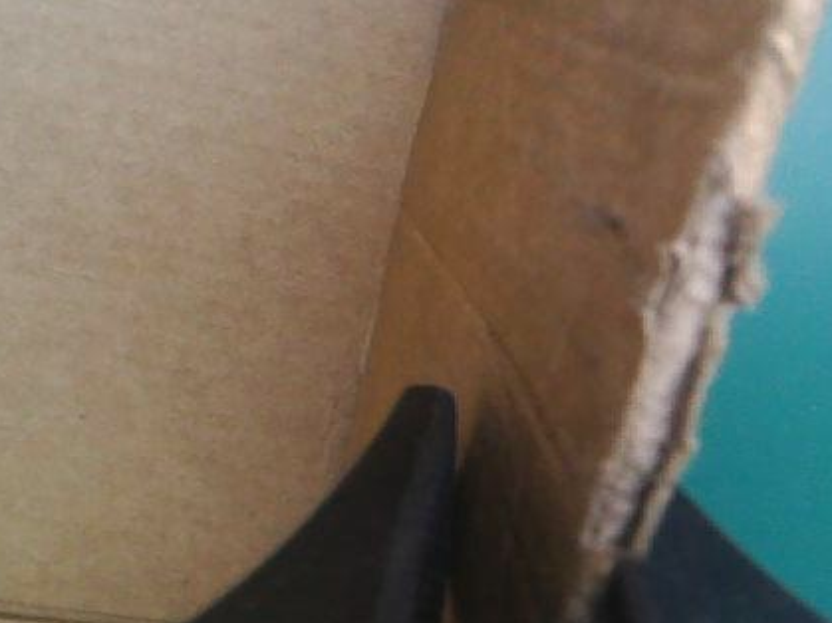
the box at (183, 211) from gripper fingertips (centimetres) = 8
